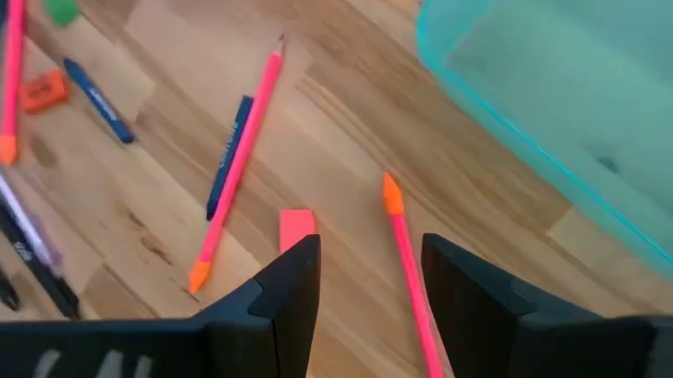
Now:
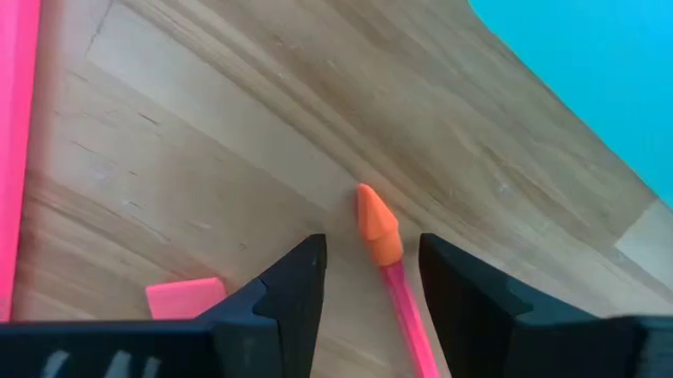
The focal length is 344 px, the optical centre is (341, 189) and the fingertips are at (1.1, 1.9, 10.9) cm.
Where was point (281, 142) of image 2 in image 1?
[353, 152]
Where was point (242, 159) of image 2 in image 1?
[335, 159]
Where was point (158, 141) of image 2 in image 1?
[302, 147]
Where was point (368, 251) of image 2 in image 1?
[385, 207]
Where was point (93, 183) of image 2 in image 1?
[272, 163]
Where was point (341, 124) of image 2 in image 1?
[381, 145]
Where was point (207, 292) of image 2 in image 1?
[305, 218]
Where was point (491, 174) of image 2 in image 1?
[460, 178]
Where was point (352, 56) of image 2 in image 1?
[389, 113]
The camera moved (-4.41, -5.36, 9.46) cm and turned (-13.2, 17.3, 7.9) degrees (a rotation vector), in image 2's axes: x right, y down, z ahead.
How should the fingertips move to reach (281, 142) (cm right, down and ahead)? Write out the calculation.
Match in image 1: (353, 152)
Lens distortion: small
Corrected for the turn = (353, 152) rotated by (13.2, -17.3, -7.9) degrees = (233, 71)
Disparity in y = 71 - 142 = -71 px
Pixels from centre = 71 - 189 = -118 px
Depth = (focal length * move down - pixels from centre * move ahead) / disparity = (344 * (-5.36) - (-118) * 9.46) / (-71) = (-1843.84 - (-1116.28)) / (-71) = -727.56 / (-71) = 10.2 cm
Right of the camera = (x - centre x) * depth / focal length = (281 - 341) * 10.2 / 344 = -1.8 cm
Down from the camera = (y - centre y) * depth / focal length = (142 - 189) * 10.2 / 344 = -1.4 cm
Offset = (right, down, depth) - fingertips = (-1.8, -1.4, 10.2) - (1.1, 1.9, 10.9) = (-2.9, -3.3, -0.7) cm
Would the fingertips close on that exact spot? no
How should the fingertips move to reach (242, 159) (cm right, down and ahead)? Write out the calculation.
Match in image 1: (335, 159)
Lens distortion: small
Corrected for the turn = (335, 159) rotated by (13.2, -17.3, -7.9) degrees = (213, 80)
Disparity in y = 80 - 159 = -79 px
Pixels from centre = 80 - 189 = -109 px
Depth = (focal length * move down - pixels from centre * move ahead) / disparity = (344 * (-5.36) - (-109) * 9.46) / (-79) = (-1843.84 - (-1031.14)) / (-79) = -812.7 / (-79) = 10.3 cm
Right of the camera = (x - centre x) * depth / focal length = (242 - 341) * 10.3 / 344 = -3.0 cm
Down from the camera = (y - centre y) * depth / focal length = (159 - 189) * 10.3 / 344 = -0.9 cm
Offset = (right, down, depth) - fingertips = (-3.0, -0.9, 10.3) - (1.1, 1.9, 10.9) = (-4.1, -2.8, -0.6) cm
Would the fingertips close on that exact spot? no
